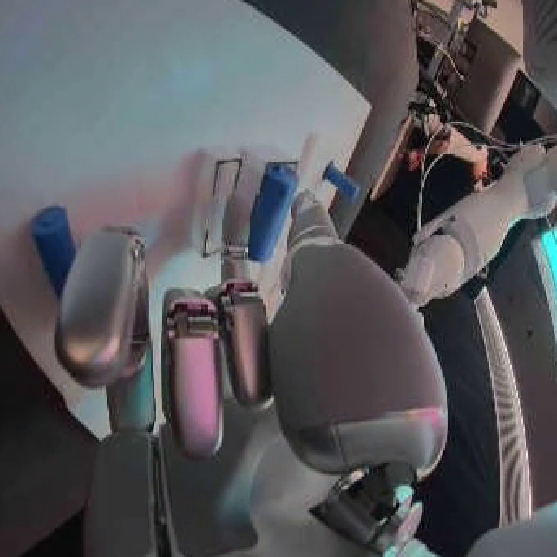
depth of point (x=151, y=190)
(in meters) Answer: Around 0.093 meters.
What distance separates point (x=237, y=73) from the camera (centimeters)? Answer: Maybe 9.4 centimeters.
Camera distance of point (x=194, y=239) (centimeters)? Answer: The depth is 13.7 centimeters.
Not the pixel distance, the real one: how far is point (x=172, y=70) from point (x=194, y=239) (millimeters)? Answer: Just about 85 millimeters.
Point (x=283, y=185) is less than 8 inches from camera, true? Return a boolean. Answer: true
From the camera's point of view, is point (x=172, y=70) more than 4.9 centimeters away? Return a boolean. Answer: true
